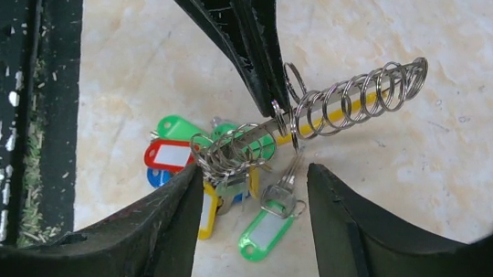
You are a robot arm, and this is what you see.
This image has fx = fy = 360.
**Question:** In this gripper camera view, is the green-tagged key seen at <267, 228> narrow enough to fit between fingers that open to 40 mm? Yes or no?
**Answer:** yes

**Question:** what's the camera-frame offset from the green-tagged key seen at <267, 228> to the small key seen at <279, 193> (left/right, up/down, forward/back)?
**Answer:** right by 9 mm, up by 23 mm and forward by 8 mm

